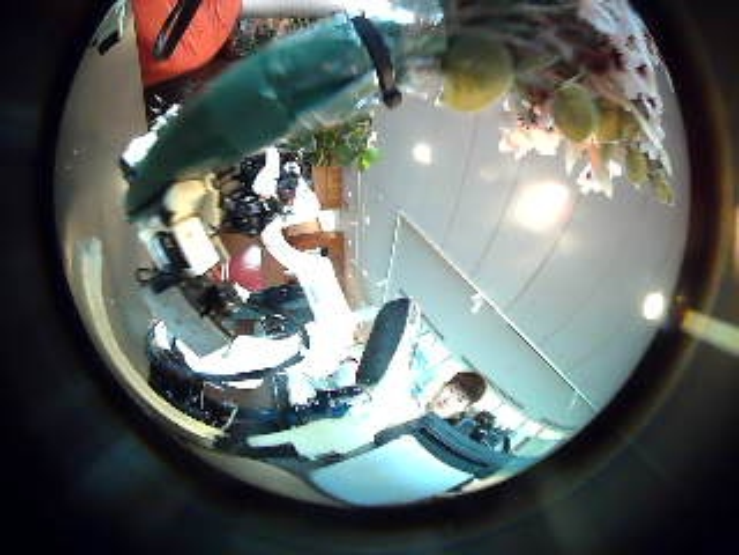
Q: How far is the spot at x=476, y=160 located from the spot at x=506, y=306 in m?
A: 1.59 metres
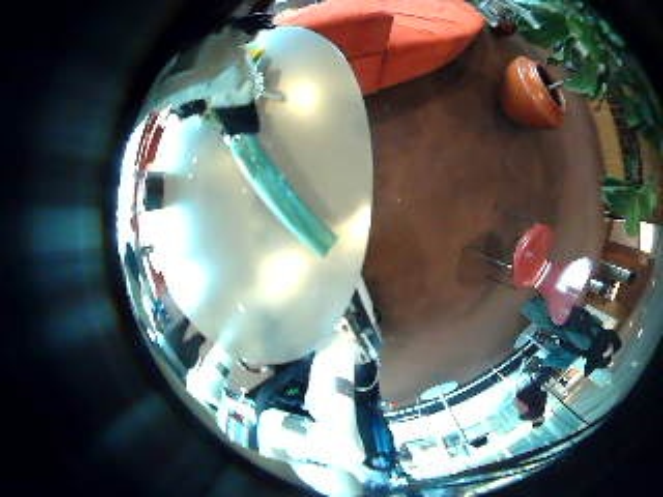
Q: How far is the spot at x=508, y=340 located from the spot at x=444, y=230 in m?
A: 2.23 metres
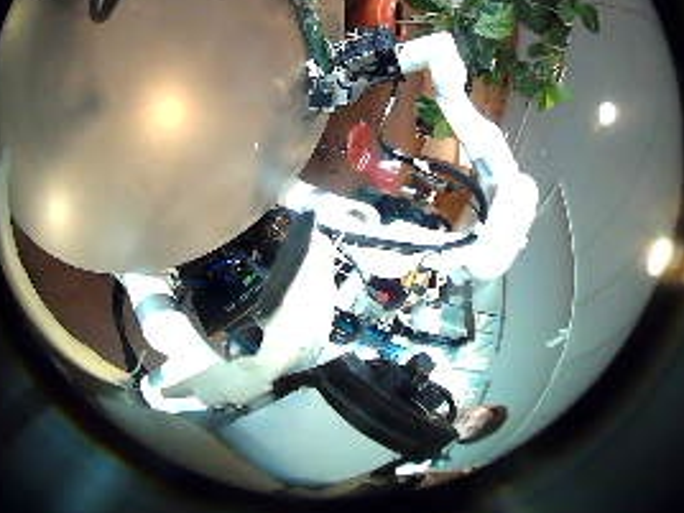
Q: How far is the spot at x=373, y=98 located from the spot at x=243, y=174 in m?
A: 2.58 metres
